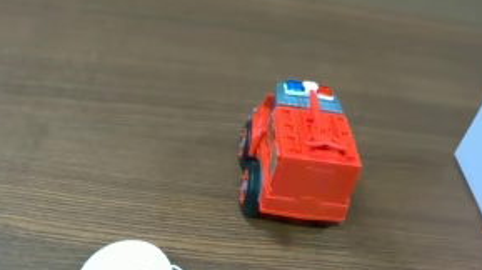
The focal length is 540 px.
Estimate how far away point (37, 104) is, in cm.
39.3
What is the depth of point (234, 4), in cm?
58.0
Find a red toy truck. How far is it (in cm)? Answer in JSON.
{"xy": [304, 152], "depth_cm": 29.1}
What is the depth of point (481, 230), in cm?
36.3
